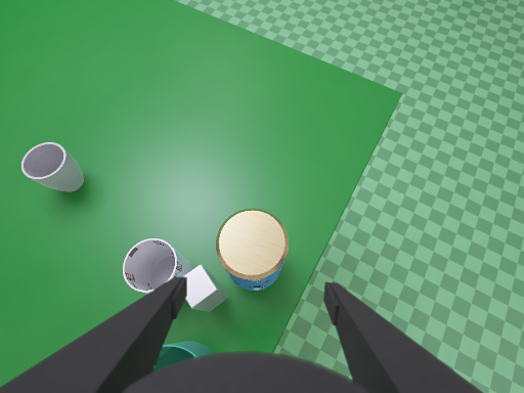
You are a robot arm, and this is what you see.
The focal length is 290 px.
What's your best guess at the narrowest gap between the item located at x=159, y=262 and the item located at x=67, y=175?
around 16 cm
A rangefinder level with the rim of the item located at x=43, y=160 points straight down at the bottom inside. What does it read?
around 6 cm
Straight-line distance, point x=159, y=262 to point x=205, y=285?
around 13 cm
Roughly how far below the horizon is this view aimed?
around 66 deg
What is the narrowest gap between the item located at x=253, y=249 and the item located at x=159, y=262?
around 4 cm
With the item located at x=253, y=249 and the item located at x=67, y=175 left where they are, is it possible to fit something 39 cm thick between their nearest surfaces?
no
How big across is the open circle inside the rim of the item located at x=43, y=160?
around 5 cm
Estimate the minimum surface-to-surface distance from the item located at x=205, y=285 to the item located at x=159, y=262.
around 1 cm
